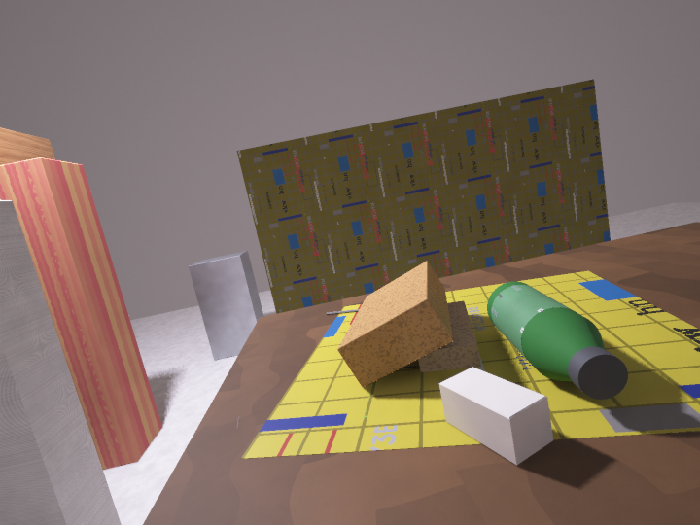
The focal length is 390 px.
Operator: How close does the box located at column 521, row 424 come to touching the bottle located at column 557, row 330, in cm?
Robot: 3.0 cm
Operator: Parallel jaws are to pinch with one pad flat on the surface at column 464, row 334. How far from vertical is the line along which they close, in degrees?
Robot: 0 deg
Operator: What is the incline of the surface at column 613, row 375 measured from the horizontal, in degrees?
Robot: 90 deg
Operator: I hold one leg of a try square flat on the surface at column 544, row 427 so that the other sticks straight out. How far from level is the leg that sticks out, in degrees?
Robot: 0 deg
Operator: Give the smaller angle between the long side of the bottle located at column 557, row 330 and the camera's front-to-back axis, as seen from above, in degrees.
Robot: 5 deg
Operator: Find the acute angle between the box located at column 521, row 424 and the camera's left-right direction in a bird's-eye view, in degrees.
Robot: 63 deg
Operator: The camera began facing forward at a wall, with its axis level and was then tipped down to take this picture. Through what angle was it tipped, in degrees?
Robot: 9 deg
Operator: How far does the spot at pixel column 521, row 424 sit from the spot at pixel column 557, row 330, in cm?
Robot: 8.7 cm
